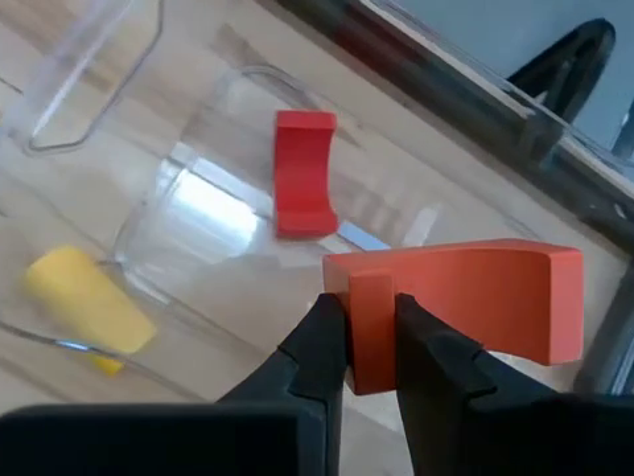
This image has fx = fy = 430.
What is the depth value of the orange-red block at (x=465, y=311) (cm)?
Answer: 11.9 cm
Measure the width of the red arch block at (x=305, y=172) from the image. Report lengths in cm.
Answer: 2.9 cm
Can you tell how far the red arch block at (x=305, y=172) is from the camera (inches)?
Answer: 9.1 in
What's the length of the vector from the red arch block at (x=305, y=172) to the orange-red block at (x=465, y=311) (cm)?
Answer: 13.5 cm
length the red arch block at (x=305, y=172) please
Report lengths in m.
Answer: 0.066 m
